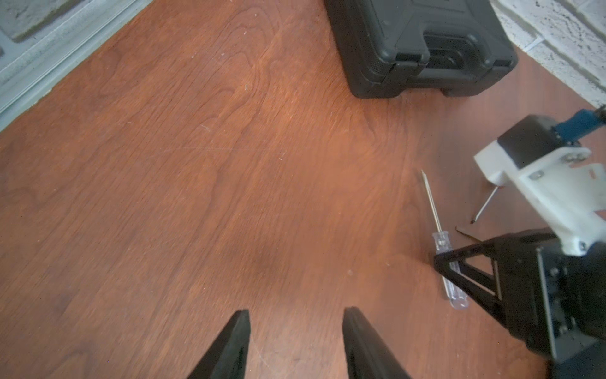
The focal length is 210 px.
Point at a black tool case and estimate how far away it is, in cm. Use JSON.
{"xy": [407, 44], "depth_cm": 22.9}
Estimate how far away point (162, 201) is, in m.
0.187
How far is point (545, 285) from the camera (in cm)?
14.2
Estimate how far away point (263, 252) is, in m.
0.198
